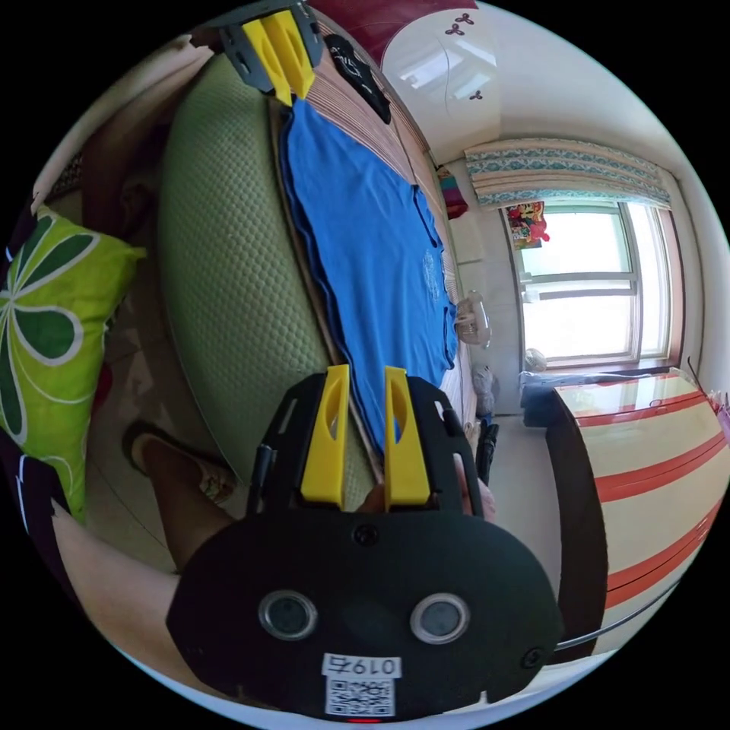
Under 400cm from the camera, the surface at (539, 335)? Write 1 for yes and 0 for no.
1

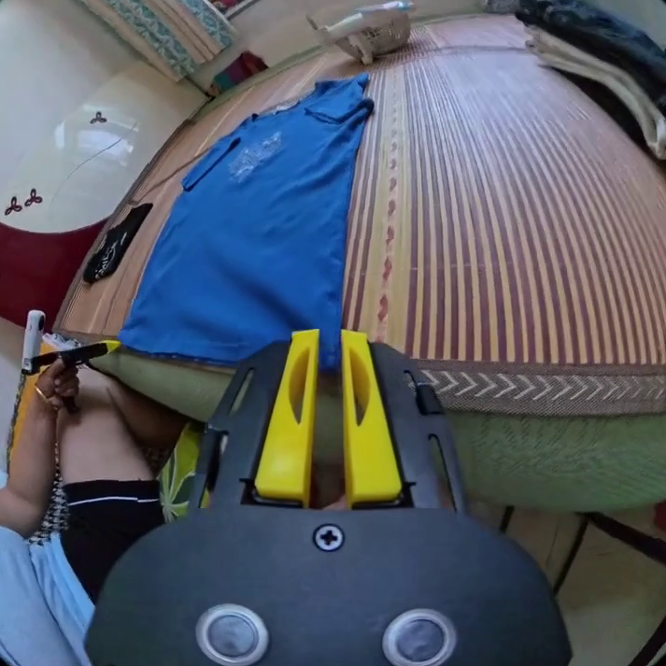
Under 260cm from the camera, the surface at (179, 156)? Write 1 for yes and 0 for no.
1

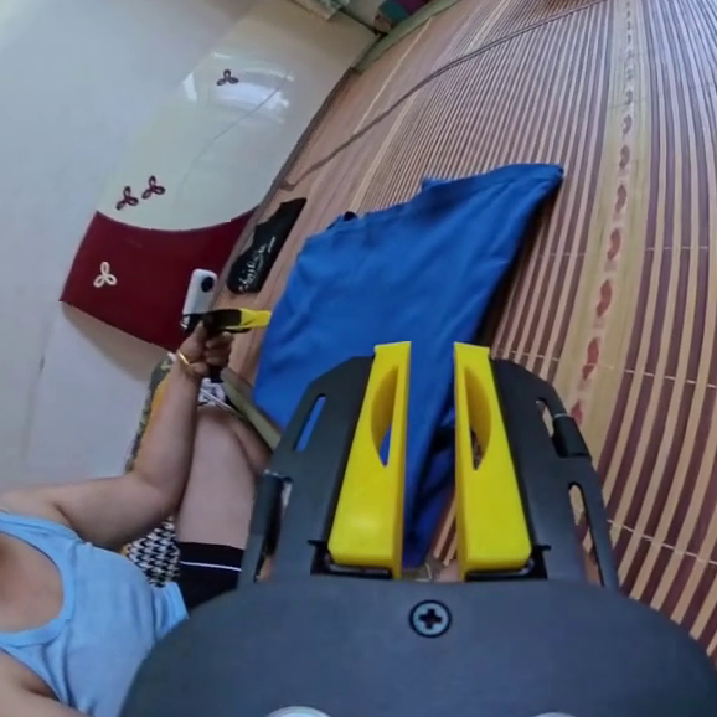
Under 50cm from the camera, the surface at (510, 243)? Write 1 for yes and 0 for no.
1

